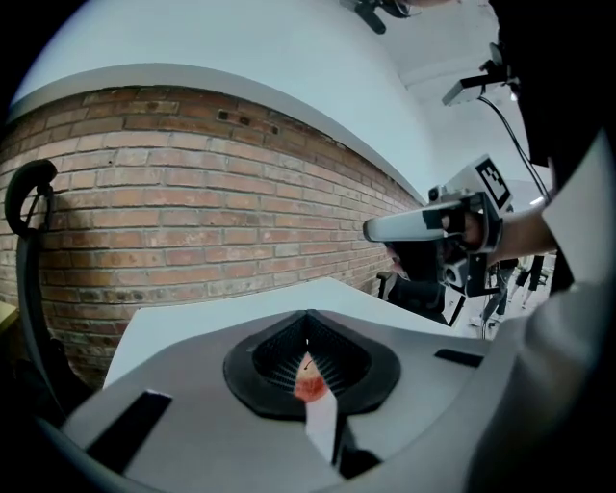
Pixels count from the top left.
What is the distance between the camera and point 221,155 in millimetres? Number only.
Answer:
375
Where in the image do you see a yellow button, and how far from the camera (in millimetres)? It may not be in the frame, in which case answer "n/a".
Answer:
n/a
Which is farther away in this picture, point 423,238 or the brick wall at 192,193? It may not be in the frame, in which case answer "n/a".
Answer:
brick wall at 192,193
